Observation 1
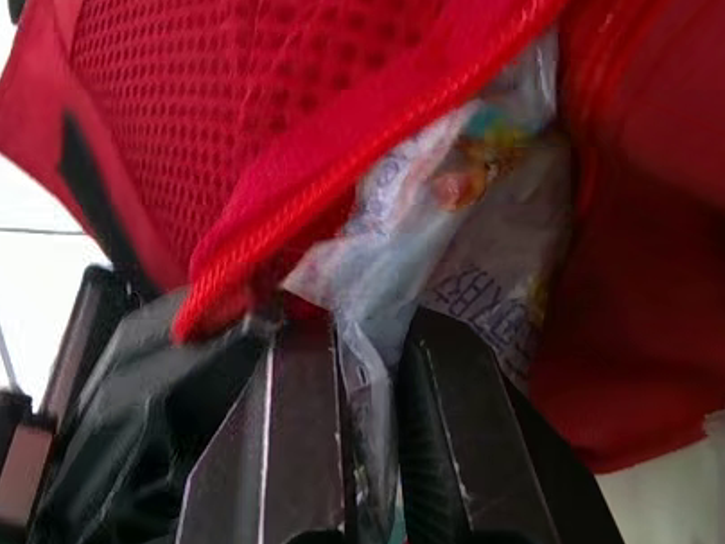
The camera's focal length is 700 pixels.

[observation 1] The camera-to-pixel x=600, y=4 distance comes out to 7.5 cm.
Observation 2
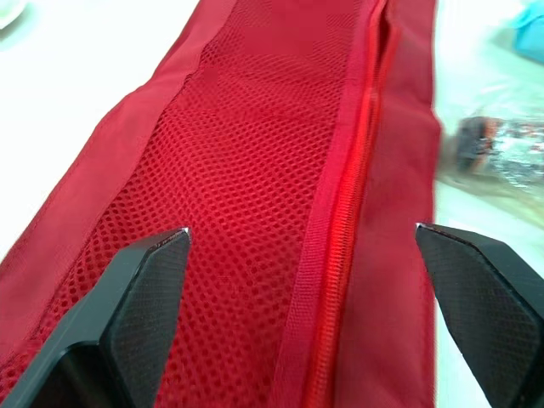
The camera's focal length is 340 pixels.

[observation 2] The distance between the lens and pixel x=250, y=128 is 18.4 cm.
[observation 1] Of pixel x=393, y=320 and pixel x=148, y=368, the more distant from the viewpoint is pixel x=148, y=368.
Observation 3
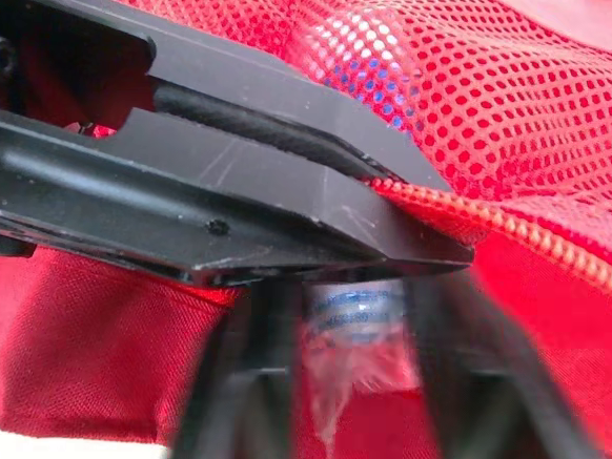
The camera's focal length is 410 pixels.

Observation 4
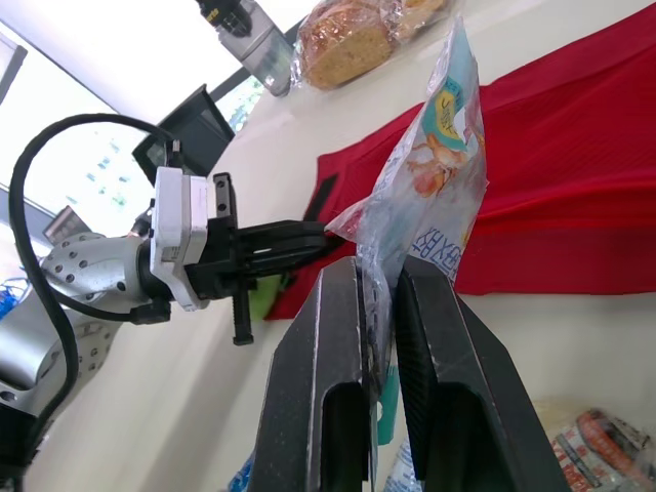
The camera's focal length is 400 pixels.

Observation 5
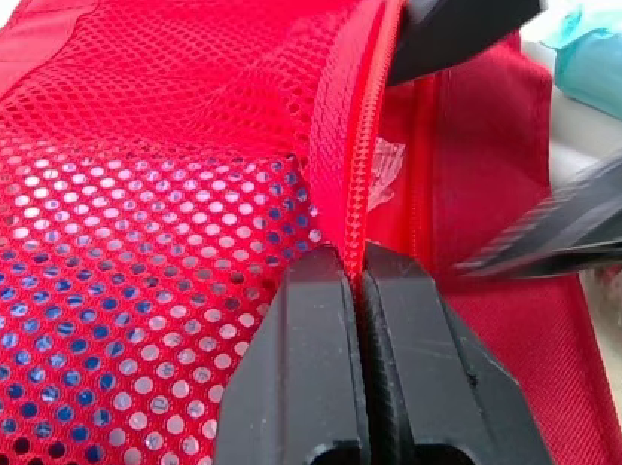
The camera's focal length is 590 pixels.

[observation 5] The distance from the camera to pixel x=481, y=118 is 17.8 cm.
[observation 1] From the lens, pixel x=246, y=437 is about 6.7 cm away.
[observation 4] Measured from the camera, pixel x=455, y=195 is 9.7 cm away.
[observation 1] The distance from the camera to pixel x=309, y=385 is 7.1 cm.
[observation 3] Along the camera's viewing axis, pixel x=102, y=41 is 6.1 cm out.
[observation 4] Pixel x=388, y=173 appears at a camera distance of 8.8 cm.
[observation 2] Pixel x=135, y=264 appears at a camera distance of 7.1 cm.
